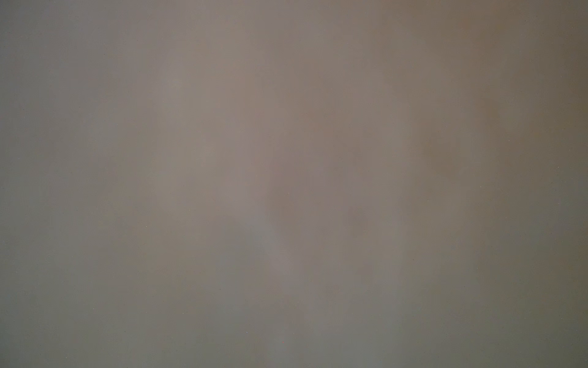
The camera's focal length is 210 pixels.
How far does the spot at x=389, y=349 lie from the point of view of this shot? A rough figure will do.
29 mm, roughly.
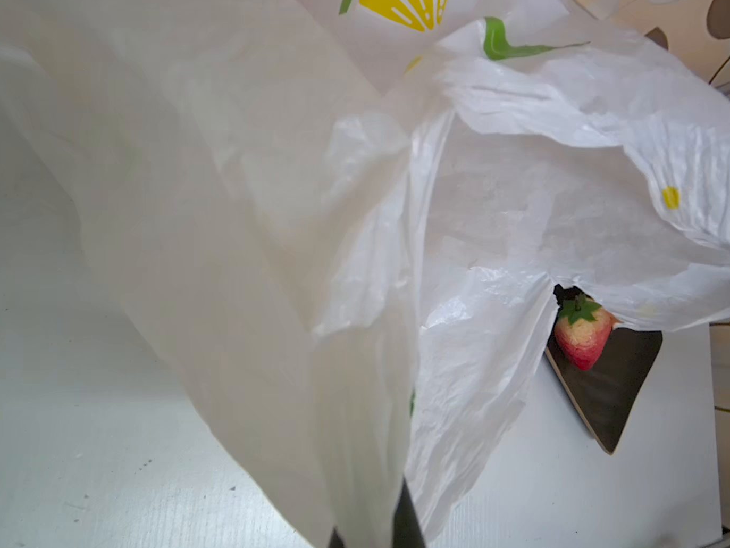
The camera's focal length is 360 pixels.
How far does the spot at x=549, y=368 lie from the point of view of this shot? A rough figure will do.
384 mm, roughly.
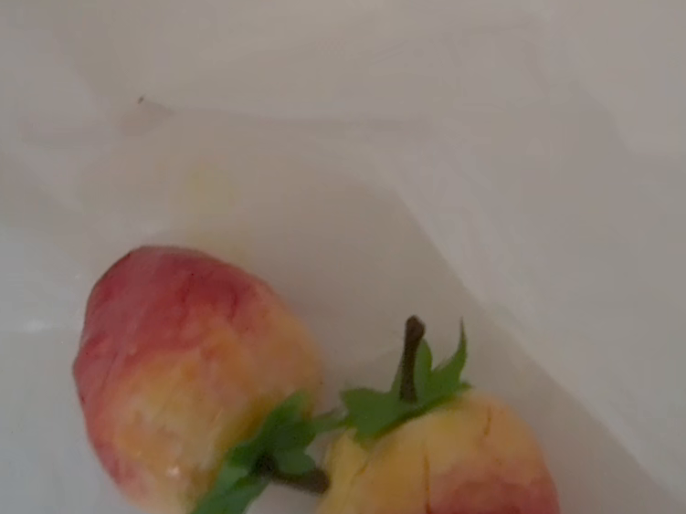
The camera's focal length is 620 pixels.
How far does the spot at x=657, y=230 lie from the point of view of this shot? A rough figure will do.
173 mm, roughly.
